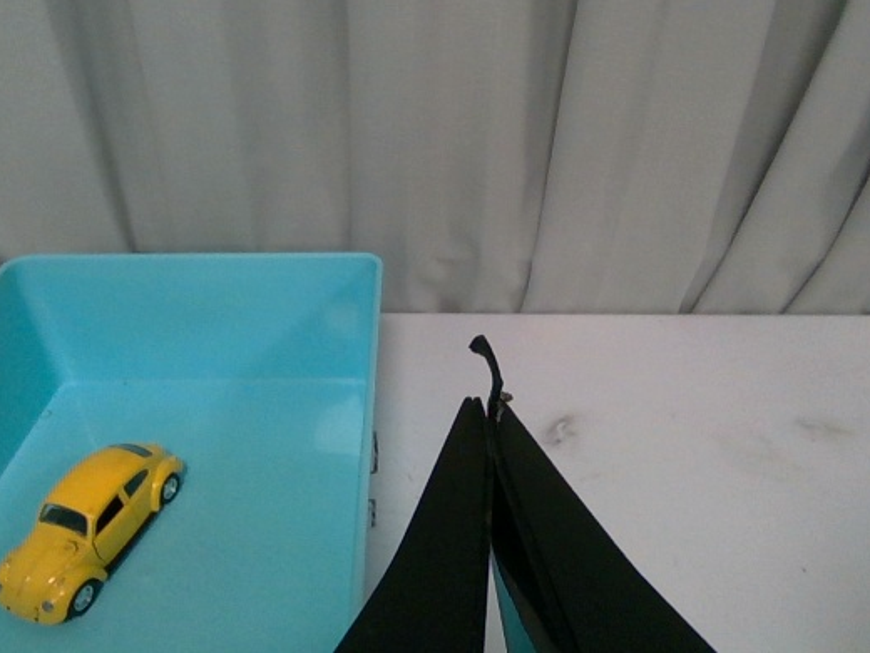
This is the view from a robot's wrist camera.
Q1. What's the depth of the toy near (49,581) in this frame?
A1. 31.4 centimeters

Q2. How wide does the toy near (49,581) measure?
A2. 4.6 centimeters

